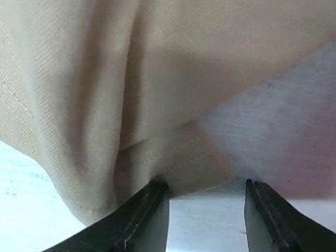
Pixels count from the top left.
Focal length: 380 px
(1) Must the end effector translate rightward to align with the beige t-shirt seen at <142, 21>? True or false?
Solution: False
